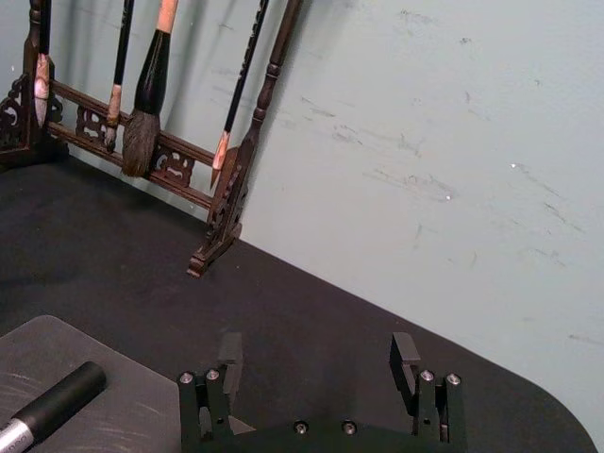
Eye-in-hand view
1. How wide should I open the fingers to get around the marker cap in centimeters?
2.0 cm.
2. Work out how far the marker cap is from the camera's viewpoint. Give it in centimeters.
20.6 cm.
